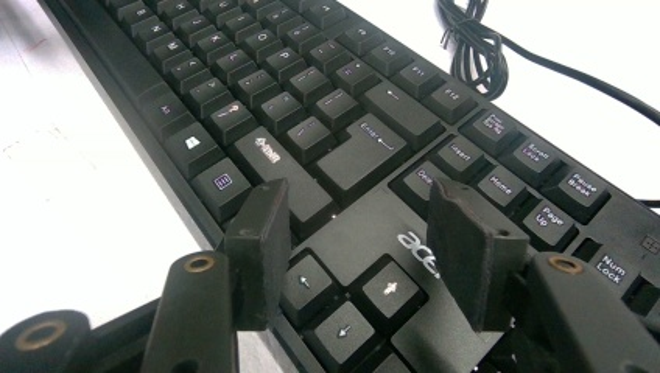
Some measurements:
depth from camera for the point at (624, 128)
Tell me briefly.
Depth: 16.7 centimeters.

What's the depth of the point at (21, 288) in this frame? Tell me briefly.
About 12.2 centimeters from the camera.

Is the point at (475, 244) further back in the scene than the point at (313, 97)? Answer yes or no.
No.

Check: the point at (528, 195) nearer than 5 centimeters to camera? Answer yes or no.
No.

Distance of the point at (271, 266) from the lens? Tell me briefly.
7.5 centimeters, roughly.

Would you say the point at (601, 230) lies more than 21 centimeters from where the camera is? Answer yes or no.
No.

Estimate the distance that separates the point at (624, 128) and the point at (475, 244). Tell me briefly.
~15.6 centimeters

